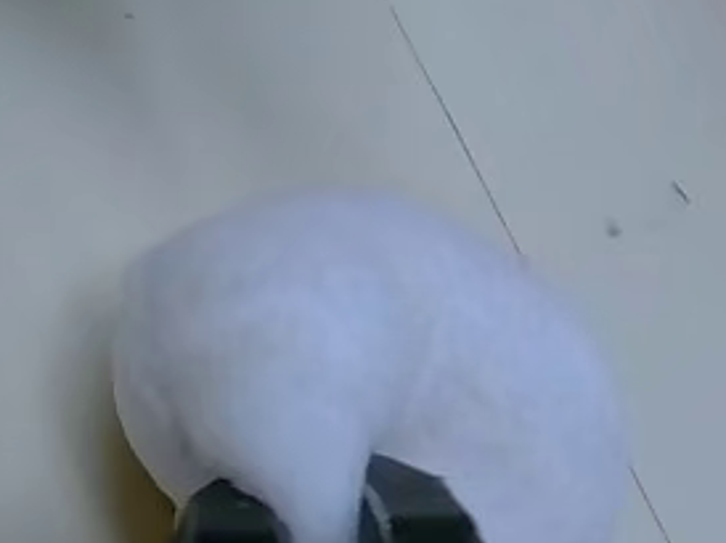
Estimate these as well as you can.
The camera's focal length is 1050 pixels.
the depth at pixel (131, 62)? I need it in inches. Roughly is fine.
6 in
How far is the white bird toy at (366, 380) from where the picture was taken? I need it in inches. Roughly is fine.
4 in
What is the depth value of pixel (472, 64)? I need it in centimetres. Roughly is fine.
25 cm
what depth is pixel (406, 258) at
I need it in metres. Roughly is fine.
0.11 m
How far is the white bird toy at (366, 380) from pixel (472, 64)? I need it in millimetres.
167 mm
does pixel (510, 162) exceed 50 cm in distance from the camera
No
